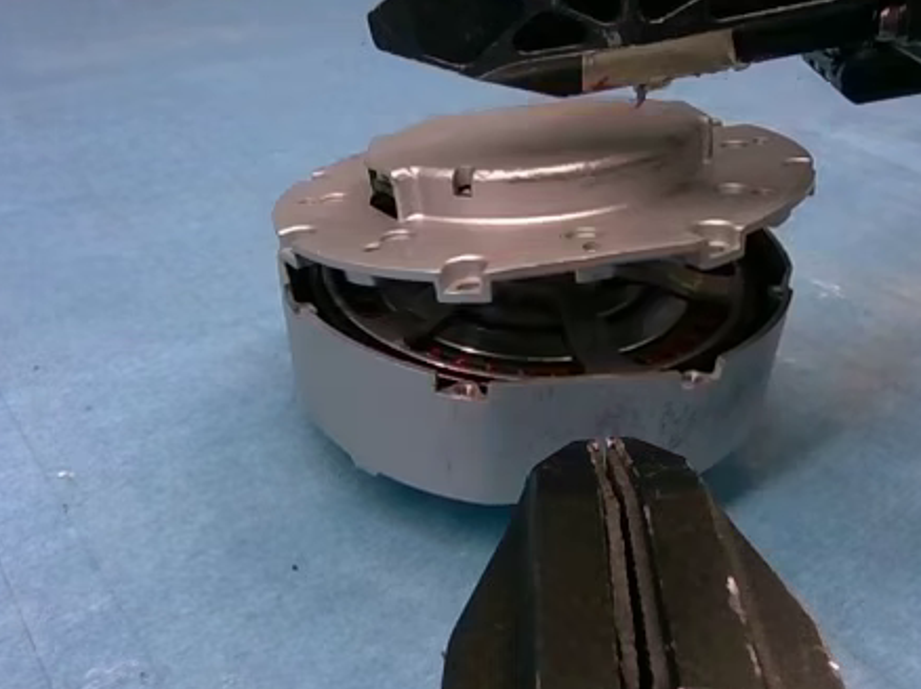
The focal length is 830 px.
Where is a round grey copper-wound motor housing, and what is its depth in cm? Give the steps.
Pixel: (600, 297)
Endpoints: (290, 334), (789, 268)
Apparent size = √((789 - 290)² + (334 - 268)²) = 503 px
Physical size ≈ 8.1 cm
Depth = focal length · physical size / apparent size = 830 · 8.1 / 503 = 13.4 cm
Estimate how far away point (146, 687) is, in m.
0.114
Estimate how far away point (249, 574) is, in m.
0.131
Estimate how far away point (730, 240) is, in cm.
11.3
